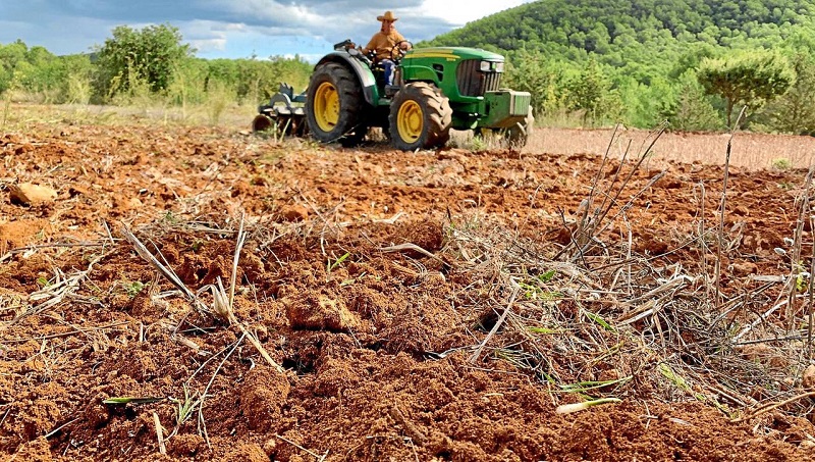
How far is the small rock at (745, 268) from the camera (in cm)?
385.9
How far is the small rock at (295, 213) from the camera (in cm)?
428.5
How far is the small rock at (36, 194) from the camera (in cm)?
498.8
